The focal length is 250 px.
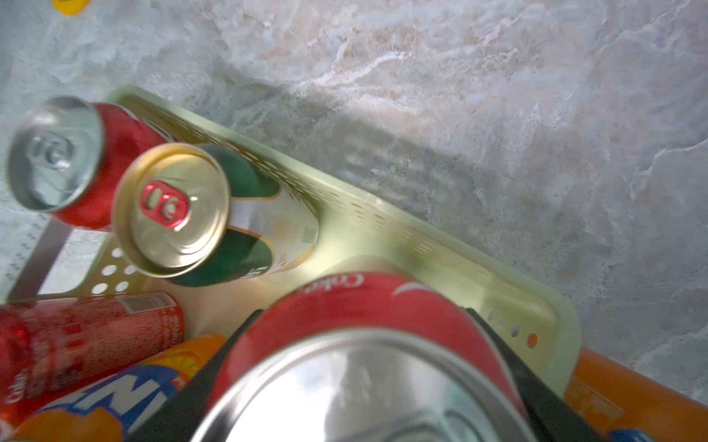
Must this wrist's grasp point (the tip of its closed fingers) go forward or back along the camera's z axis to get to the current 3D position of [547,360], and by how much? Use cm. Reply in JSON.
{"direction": "forward", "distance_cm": 2.0}

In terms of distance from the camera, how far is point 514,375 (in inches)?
3.06

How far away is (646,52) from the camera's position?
0.720 feet

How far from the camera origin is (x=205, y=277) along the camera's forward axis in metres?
0.115

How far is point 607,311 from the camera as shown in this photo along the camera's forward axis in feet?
0.593

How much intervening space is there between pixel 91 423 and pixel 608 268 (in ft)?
1.048

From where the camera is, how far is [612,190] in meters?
0.198

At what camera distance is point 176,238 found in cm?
11.1

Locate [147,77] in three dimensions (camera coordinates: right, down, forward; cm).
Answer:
(-23.7, -14.8, 27.9)

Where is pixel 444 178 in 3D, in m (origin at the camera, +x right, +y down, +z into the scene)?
(0.074, -0.032, 0.216)

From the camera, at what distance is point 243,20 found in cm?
28.0

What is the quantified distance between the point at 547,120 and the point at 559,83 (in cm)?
3.8

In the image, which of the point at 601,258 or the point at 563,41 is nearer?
the point at 601,258

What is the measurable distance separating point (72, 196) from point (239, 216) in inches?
3.08

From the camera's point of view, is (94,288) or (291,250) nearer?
(291,250)

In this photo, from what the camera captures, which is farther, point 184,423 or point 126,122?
point 126,122

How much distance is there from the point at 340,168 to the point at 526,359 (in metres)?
0.181

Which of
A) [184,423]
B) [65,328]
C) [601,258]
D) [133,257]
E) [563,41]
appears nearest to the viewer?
[184,423]

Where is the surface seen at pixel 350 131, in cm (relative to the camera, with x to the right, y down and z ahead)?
(-0.7, -7.7, 23.5)

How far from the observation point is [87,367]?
0.471ft

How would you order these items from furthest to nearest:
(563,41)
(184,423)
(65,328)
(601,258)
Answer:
(563,41) → (601,258) → (65,328) → (184,423)

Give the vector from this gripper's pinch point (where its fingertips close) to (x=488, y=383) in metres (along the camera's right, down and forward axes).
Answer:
(0.023, -0.017, -0.040)

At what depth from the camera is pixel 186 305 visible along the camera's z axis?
0.215 metres

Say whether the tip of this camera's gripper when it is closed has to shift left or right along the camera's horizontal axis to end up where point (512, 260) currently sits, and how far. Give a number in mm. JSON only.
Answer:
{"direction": "right", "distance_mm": 116}

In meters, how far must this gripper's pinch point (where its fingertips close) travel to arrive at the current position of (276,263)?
0.090

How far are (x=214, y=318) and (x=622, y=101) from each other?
1.274 ft

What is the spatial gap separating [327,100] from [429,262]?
17.2 cm
